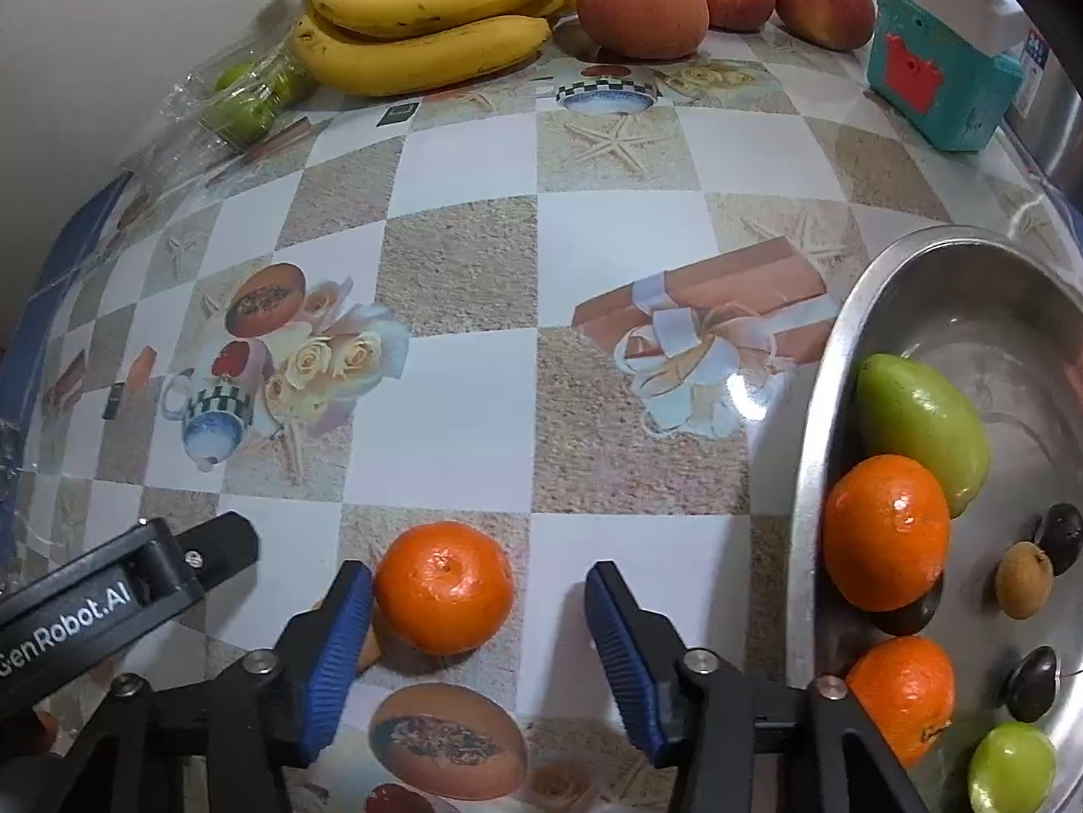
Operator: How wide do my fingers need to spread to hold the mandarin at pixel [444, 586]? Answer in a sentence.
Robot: It measures about 3.6 cm.
